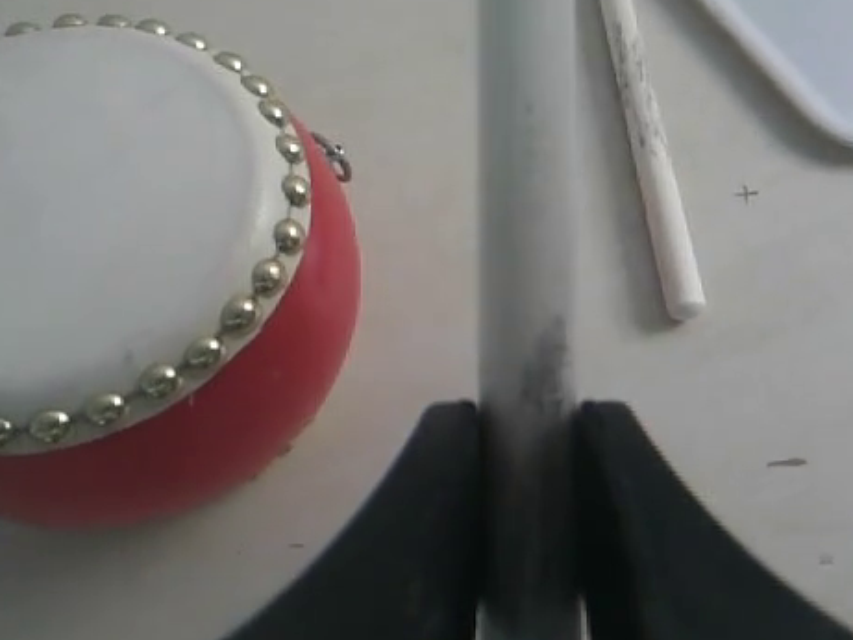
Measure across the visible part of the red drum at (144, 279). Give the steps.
Actual size ≈ 13.6 cm
Edges: (144, 21), (144, 518)
Size in pixels = 518 - 21 = 497 px
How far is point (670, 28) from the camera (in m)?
0.401
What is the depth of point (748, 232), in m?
0.354
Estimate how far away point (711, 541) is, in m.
0.083
